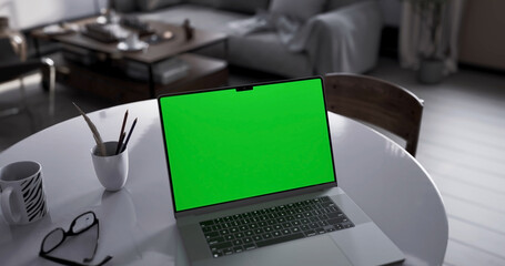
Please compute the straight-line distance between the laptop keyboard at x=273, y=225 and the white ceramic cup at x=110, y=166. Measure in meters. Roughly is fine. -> I'd say 0.4 metres.
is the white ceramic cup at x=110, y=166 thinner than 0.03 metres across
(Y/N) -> N.
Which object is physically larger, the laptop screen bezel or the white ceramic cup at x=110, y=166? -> It's the laptop screen bezel.
